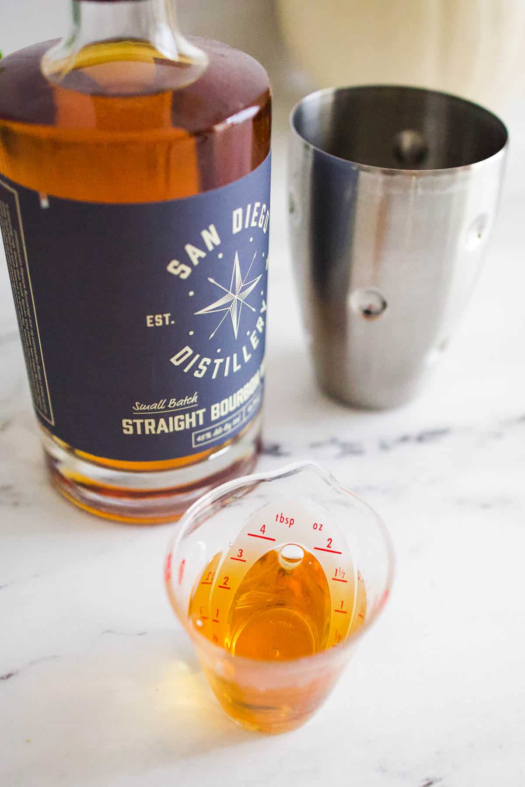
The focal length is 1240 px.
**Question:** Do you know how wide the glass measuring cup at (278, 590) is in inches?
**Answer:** 2.6

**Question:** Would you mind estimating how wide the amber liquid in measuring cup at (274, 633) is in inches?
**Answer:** 1.8

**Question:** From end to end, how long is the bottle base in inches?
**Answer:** 2.6

